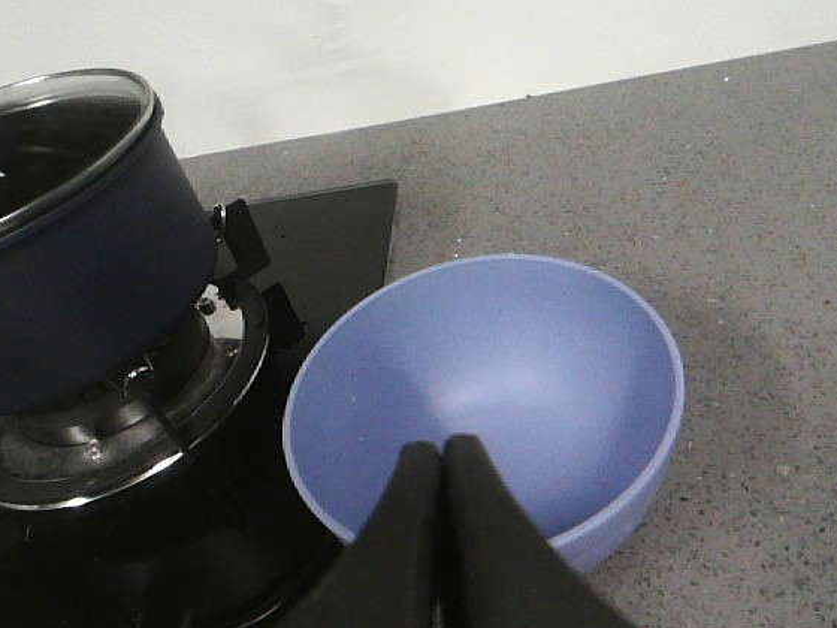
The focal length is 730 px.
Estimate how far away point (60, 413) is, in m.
0.365
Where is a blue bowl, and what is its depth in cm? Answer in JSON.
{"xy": [528, 353], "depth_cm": 35.5}
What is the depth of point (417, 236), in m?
0.486
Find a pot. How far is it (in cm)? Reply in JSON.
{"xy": [90, 238], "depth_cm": 30.1}
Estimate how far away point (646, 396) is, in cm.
28.7
